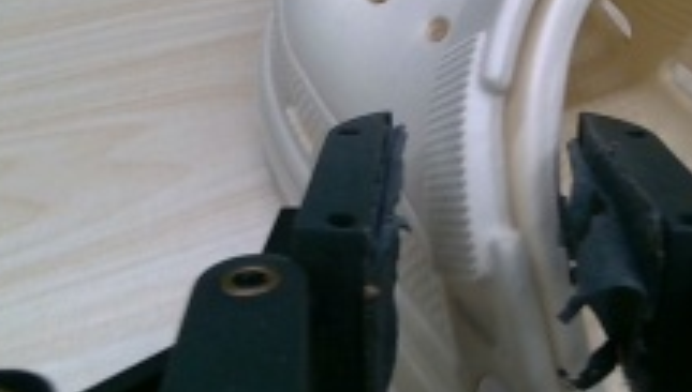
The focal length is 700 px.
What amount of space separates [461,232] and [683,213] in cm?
2.9

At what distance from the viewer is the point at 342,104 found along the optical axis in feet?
0.532

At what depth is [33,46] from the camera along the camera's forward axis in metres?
0.250

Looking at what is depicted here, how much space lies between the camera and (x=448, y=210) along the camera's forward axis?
0.096 metres

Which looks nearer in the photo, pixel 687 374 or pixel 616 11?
pixel 687 374

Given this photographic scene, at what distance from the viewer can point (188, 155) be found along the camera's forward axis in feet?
0.699

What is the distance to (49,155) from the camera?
0.219 m

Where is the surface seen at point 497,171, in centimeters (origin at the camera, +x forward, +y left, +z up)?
(9.2, -2.1, 0.3)

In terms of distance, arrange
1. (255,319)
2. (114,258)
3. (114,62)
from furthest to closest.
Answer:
(114,62)
(114,258)
(255,319)

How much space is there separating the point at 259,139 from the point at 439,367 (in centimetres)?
10.2

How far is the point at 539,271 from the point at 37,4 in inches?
9.25

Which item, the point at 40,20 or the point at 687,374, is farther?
the point at 40,20

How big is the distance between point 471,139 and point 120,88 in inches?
6.62

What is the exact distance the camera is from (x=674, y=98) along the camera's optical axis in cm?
17.9

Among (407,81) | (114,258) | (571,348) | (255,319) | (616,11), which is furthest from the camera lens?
(114,258)

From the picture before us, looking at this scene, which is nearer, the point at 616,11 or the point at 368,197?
the point at 368,197

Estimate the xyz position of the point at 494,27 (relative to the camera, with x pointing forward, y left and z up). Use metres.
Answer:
(0.094, -0.021, 0.024)

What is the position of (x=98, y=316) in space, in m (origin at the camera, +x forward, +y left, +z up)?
(0.185, 0.061, -0.030)

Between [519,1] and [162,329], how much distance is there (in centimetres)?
12.6

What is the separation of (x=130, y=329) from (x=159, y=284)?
0.043 feet

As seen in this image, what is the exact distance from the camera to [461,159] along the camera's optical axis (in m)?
0.093

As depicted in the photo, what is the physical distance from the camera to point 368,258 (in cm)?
7.7

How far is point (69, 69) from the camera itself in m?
0.241
